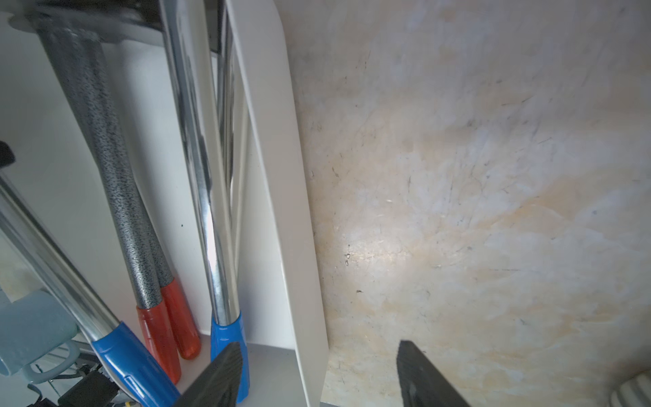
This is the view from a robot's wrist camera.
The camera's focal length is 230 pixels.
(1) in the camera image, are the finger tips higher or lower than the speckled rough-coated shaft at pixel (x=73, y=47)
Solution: Lower
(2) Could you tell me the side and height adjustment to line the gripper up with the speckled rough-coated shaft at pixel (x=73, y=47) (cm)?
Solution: 17.8 cm to the left, then 11.4 cm up
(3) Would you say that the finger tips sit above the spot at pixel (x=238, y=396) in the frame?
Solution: Yes
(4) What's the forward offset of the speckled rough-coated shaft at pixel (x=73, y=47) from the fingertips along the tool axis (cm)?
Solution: About 13.0 cm
